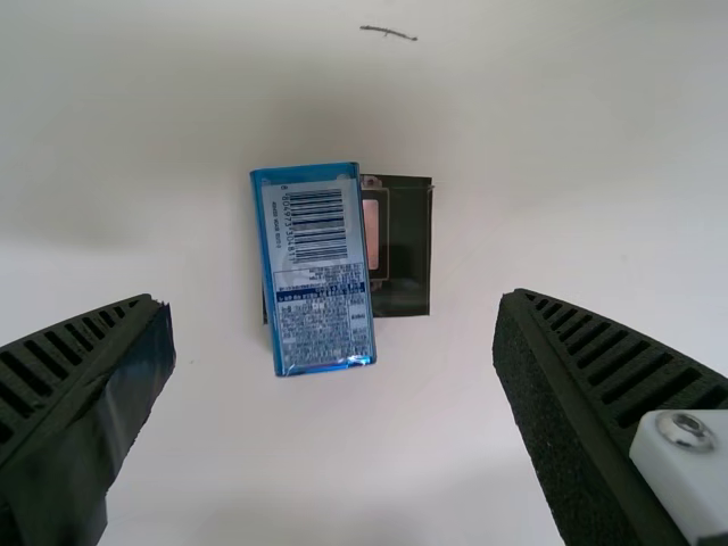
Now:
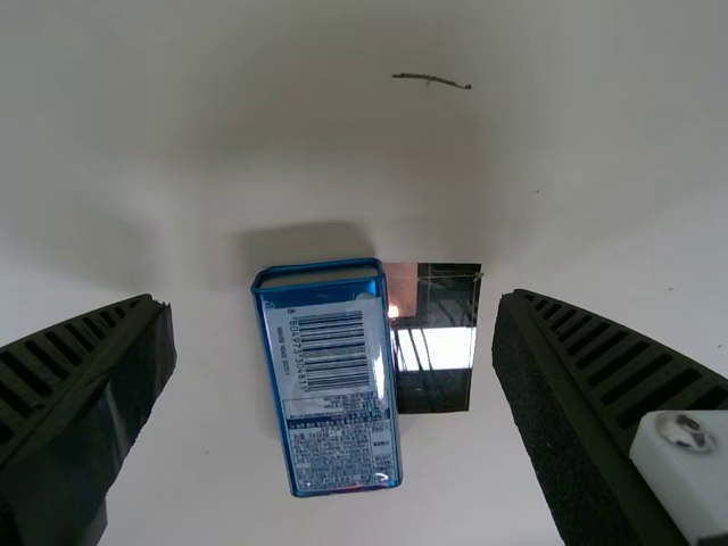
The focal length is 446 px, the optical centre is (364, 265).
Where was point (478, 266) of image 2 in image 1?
[429, 180]
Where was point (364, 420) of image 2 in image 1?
[343, 292]
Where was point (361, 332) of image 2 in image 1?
[340, 208]
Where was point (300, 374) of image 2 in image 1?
[290, 246]
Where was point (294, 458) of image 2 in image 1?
[281, 334]
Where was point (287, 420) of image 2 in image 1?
[276, 292]
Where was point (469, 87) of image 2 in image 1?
[415, 38]
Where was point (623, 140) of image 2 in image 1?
[527, 84]
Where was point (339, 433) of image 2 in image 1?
[322, 306]
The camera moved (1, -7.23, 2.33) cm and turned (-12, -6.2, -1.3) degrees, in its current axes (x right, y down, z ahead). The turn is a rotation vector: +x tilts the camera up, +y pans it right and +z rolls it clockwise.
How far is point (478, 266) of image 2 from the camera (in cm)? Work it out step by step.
In image 1: (429, 180)
Lens distortion: small
Corrected for the turn = (429, 180) rotated by (12, 6.2, 1.3) degrees = (489, 76)
Parallax in y = 76 - 266 = -190 px
Pixels from centre = 76 - 265 = -189 px
Depth = (focal length * move down - pixels from centre * move ahead) / parallax = (446 * (-7.23) - (-189) * 2.33) / (-190) = (-3224.58 - (-440.37)) / (-190) = -2784.21 / (-190) = 14.7 cm
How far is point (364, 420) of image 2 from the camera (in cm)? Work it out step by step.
In image 1: (343, 292)
Lens distortion: small
Corrected for the turn = (343, 292) rotated by (12, 6.2, 1.3) degrees = (392, 198)
Parallax in y = 198 - 420 = -222 px
Pixels from centre = 198 - 265 = -67 px
Depth = (focal length * move down - pixels from centre * move ahead) / parallax = (446 * (-7.23) - (-67) * 2.33) / (-222) = (-3224.58 - (-156.11)) / (-222) = -3068.47 / (-222) = 13.8 cm
